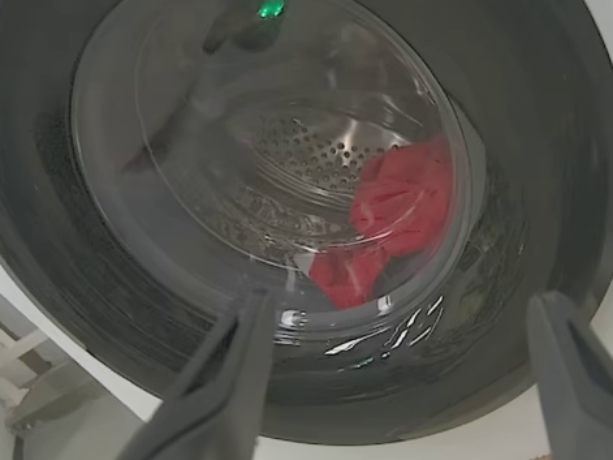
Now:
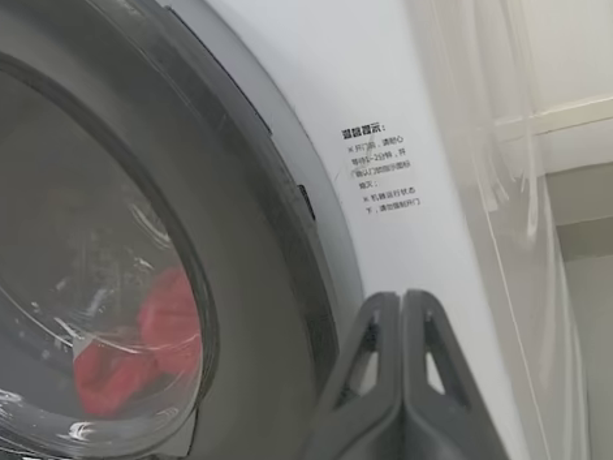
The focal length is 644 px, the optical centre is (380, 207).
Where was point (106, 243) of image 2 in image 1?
[314, 151]
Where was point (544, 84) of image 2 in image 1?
out of view
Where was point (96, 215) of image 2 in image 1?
[304, 124]
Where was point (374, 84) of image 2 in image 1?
out of view
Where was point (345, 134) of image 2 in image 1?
out of view
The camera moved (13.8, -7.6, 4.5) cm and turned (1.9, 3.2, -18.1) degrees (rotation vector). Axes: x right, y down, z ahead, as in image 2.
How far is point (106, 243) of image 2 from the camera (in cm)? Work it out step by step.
Same point in image 1: (314, 151)
Lens distortion: small
Without the rotation = (314, 151) rotated by (-1.9, -3.2, 18.1) degrees = (296, 148)
Disparity in x = 296 − 106 = 190 px
Pixels from centre = 296 − 380 = -84 px
Depth = (focal length × move right − pixels from centre × move ahead) ÷ disparity = (644 × 13.8 − (-84) × 4.5) ÷ 190 = (8887.2 − (-378)) ÷ 190 = 9265.2 ÷ 190 = 48.8 cm
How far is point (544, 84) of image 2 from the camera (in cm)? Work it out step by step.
Same point in image 1: out of view, so can't triangulate
Estimated depth ≈ 108.8 cm
